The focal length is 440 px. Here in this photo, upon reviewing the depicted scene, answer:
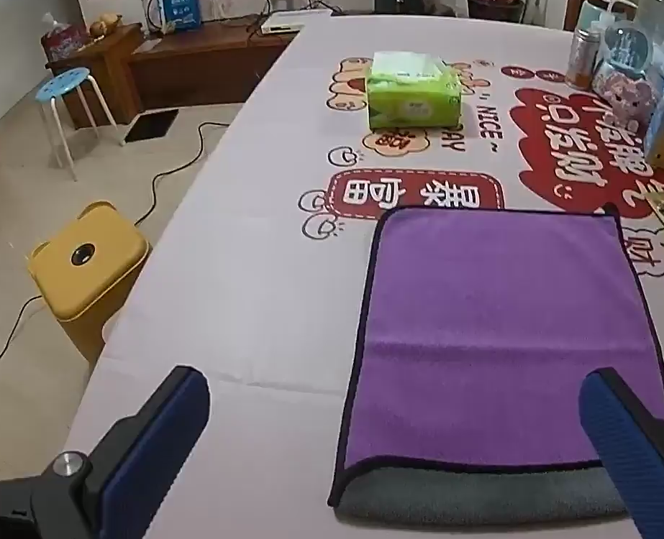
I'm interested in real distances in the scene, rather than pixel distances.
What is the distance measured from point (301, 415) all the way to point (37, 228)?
2022mm

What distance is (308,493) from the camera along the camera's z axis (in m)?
0.315

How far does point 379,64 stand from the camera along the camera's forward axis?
60.9 centimetres

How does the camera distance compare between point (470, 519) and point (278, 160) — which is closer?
point (470, 519)

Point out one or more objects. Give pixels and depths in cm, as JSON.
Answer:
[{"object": "purple towel", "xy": [501, 328], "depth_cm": 38.6}, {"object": "yellow stool", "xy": [87, 266], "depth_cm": 93.5}, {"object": "pink tablecloth", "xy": [249, 299], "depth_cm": 44.5}, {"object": "green tissue pack", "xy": [412, 94], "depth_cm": 57.0}]

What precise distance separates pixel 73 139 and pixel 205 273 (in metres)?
2.463

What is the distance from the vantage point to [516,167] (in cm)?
53.9

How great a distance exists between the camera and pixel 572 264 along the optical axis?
0.419 m

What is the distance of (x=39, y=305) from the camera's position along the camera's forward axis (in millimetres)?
1472

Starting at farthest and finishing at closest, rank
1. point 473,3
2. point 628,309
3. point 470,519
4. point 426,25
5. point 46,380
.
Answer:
point 473,3
point 46,380
point 426,25
point 628,309
point 470,519

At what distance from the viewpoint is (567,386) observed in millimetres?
337

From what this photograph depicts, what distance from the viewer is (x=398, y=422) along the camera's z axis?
1.121 ft

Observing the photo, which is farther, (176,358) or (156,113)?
(156,113)

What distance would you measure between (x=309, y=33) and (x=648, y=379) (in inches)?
37.37

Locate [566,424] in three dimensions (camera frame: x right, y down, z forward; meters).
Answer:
(0.190, 0.133, 0.315)

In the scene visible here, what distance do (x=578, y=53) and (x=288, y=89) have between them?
526 mm

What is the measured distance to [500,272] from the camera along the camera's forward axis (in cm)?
42.7

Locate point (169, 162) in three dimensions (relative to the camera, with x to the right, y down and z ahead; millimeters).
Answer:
(-784, -496, 1968)
